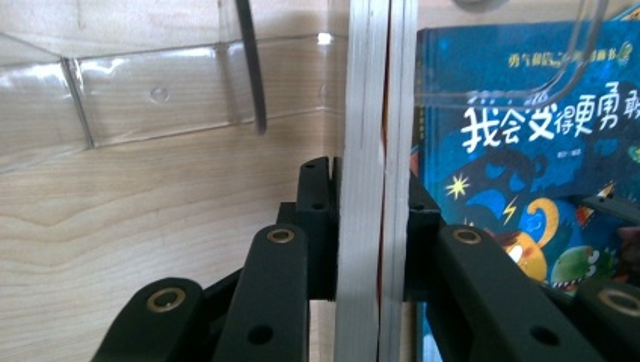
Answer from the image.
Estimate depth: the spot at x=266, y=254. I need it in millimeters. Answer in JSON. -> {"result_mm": 70}
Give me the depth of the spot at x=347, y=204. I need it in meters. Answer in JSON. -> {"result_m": 0.074}
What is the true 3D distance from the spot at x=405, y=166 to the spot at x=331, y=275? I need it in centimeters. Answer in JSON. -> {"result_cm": 3.4}
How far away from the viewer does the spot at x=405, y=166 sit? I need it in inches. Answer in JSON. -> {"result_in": 3.0}
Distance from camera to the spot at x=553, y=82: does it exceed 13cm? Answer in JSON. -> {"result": true}
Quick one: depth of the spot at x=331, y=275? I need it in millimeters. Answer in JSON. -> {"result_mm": 85}
